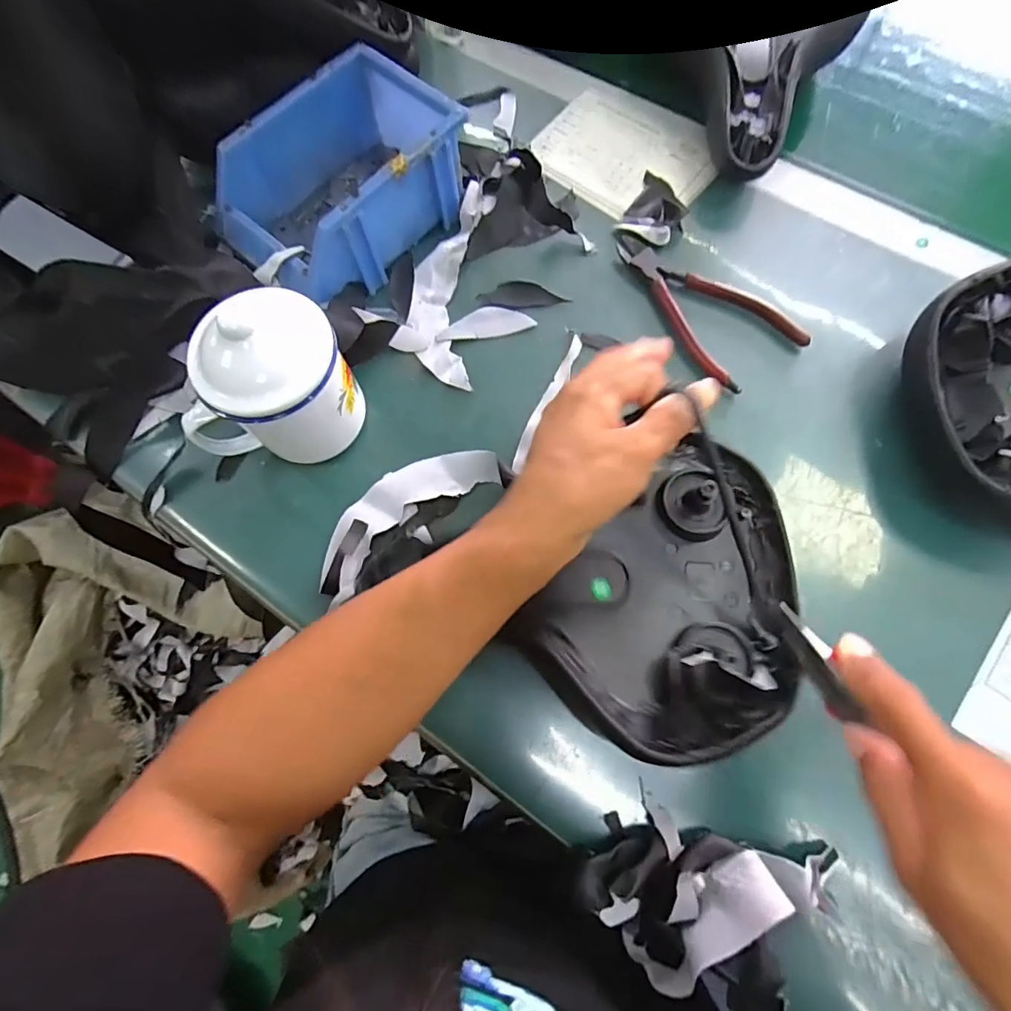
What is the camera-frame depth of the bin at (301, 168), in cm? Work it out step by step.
Opposite edges: (243, 262), (444, 94)
Actual size across the view ≈ 20.2 cm
Size in the image = √((444 − 243)² + (262 − 94)²) = 262 px
Focal length ≈ 510 px
Distance from the camera = focal length × actual size ÷ size in the image = 510 × 20.2 ÷ 262 = 39.3 cm
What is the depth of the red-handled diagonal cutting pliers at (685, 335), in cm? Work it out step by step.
Opposite edges: (617, 229), (798, 347)
Actual size across the view ≈ 16.6 cm
Size in the image = √((798 − 617)² + (347 − 229)²) = 216 px
Distance from the camera = focal length × actual size ÷ size in the image = 510 × 16.6 ÷ 216 = 39.2 cm
